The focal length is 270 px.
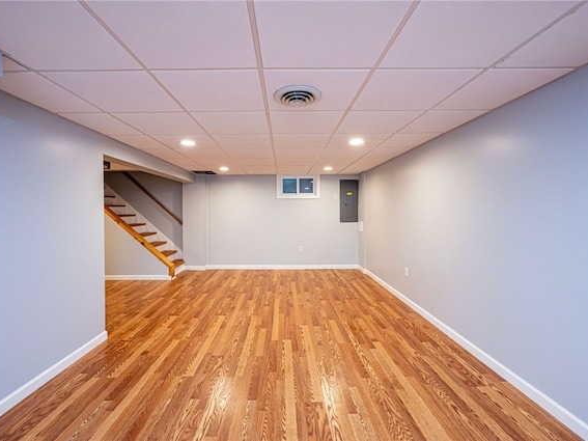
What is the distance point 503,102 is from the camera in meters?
2.04

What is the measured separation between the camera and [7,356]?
1742mm

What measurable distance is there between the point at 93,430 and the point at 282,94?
7.97 ft

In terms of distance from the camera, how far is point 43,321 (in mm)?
2010

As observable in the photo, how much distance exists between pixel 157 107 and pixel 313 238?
453 centimetres

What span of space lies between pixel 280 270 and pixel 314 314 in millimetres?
2589

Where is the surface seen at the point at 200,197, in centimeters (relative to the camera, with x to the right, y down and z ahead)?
(-210, -51, 589)

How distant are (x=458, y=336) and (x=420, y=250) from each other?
107cm

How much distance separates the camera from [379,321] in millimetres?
3227

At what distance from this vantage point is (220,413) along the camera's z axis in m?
1.74

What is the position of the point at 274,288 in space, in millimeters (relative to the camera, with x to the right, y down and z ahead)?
(-345, 1179, 4559)

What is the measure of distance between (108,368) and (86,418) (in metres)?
0.59

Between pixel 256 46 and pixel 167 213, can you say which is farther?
pixel 167 213

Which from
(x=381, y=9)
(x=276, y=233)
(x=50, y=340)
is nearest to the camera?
(x=381, y=9)

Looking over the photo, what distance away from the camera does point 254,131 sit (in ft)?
8.68

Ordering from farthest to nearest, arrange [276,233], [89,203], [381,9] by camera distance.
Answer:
[276,233], [89,203], [381,9]

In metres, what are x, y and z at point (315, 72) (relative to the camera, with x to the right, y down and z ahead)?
(0.12, -0.86, 1.54)

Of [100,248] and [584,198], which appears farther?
[100,248]

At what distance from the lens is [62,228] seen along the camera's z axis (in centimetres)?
222

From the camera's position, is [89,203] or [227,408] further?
[89,203]

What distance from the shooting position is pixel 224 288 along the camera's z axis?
456 cm

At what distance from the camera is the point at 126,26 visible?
115cm

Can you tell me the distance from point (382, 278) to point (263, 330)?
2.63m
